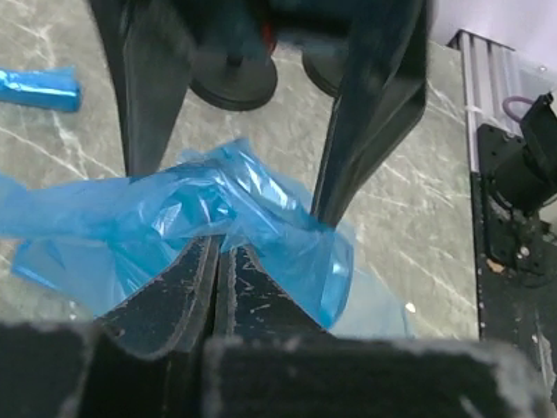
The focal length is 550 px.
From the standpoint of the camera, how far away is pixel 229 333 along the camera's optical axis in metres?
0.077

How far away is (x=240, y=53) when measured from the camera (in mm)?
254

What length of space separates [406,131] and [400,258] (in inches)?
13.46

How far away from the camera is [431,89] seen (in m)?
0.719

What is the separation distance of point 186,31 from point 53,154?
290mm

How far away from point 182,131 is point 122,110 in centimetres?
32.5

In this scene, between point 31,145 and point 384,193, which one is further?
point 384,193

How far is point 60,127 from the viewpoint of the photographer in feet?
1.648

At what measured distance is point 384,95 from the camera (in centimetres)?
20.2

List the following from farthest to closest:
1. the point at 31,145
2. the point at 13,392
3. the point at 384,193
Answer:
the point at 384,193 → the point at 31,145 → the point at 13,392

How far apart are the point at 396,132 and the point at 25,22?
0.483 meters

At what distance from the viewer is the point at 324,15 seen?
209 millimetres

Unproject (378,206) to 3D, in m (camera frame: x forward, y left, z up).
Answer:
(0.584, -0.105, 0.004)

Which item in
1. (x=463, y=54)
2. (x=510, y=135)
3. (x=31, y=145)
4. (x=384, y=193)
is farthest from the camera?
(x=463, y=54)

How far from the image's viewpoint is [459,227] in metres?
0.607

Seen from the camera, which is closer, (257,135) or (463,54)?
(257,135)

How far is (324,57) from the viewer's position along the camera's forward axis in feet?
2.150

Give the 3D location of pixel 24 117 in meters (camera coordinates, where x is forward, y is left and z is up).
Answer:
(0.494, 0.240, 0.086)

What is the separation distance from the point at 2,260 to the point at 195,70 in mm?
279

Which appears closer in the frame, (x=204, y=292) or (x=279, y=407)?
(x=279, y=407)

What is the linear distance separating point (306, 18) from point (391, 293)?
36.3 cm

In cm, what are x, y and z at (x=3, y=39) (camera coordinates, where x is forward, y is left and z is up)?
(53.1, 28.3, 17.4)

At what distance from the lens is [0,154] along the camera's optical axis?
467 millimetres
